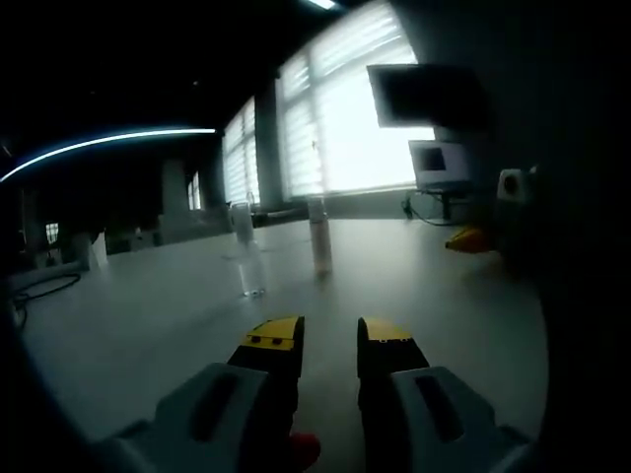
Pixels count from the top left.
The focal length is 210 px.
**What's the depth of the point at (x=313, y=349) in this frame (feet)? Answer in JSON.**
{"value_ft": 0.5}

**What's the difference between how far the point at (x=258, y=209) is and how far the point at (x=464, y=140) is from the camera (feet)? Answer in JSON.**
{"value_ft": 6.9}

**Answer this for the image: the point at (x=235, y=155) closer to the camera than the point at (x=328, y=346)? Answer in JSON.**
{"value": false}

**Range to the point at (x=257, y=179) (feet)? Answer in JSON.**
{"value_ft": 9.5}

